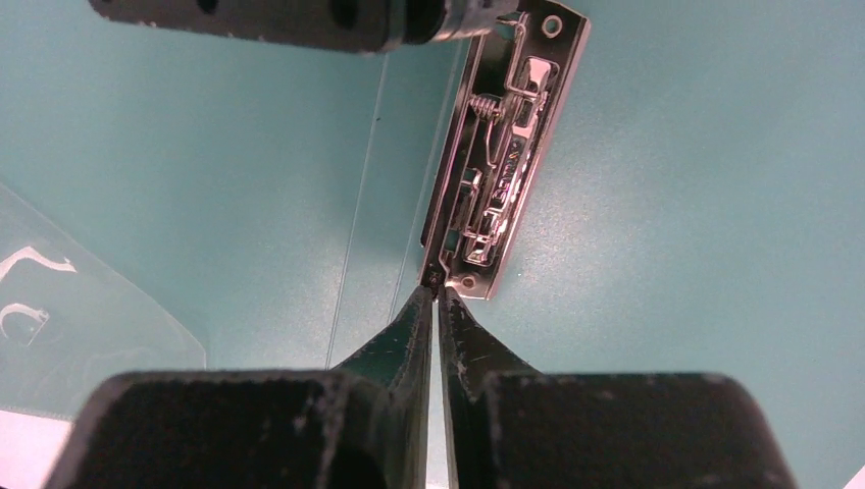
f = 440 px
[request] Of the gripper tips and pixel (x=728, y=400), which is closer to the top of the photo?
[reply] The gripper tips.
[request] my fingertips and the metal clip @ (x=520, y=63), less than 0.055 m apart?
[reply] No.
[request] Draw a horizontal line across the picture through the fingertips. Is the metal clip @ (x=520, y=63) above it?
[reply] Yes.
